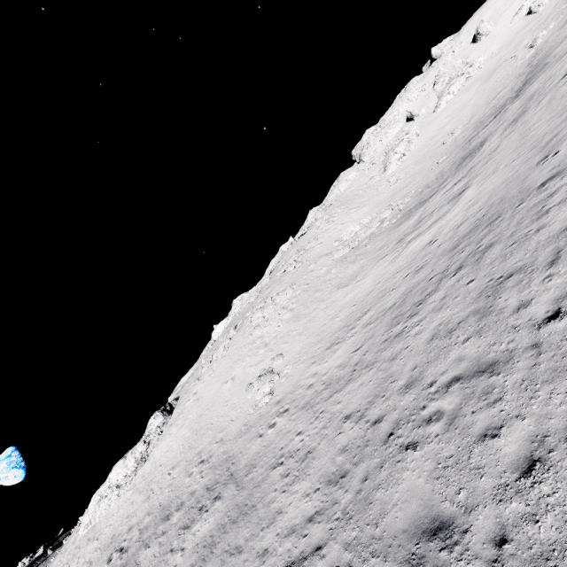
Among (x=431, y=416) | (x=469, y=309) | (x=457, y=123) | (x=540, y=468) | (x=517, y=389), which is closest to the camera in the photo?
(x=540, y=468)

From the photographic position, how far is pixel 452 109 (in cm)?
4575

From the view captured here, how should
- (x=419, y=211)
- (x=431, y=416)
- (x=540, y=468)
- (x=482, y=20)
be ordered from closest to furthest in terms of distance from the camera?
(x=540, y=468)
(x=431, y=416)
(x=419, y=211)
(x=482, y=20)

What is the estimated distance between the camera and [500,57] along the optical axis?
4384 centimetres

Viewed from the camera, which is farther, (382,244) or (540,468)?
(382,244)

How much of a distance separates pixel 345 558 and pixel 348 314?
1500 cm

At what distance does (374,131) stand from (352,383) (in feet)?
227

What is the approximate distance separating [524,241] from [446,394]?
6818 mm

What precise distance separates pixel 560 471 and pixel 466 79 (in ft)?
207

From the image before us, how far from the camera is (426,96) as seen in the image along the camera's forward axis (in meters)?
58.5

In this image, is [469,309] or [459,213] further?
[459,213]

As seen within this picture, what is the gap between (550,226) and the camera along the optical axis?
10.1 m

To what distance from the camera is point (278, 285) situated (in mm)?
39125

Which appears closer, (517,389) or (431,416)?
(517,389)

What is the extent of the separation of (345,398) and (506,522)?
8.19 meters

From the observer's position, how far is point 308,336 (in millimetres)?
23516

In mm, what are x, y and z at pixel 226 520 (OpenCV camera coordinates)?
(-2710, 11239, 13445)

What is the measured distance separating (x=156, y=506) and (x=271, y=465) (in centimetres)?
1364

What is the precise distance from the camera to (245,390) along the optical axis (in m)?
24.5

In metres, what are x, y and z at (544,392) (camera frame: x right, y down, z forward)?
(5.64, 2.34, 6.12)

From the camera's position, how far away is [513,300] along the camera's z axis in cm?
887

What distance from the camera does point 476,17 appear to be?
196 feet

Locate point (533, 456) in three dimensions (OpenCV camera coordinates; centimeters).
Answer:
(479, 331, 542)
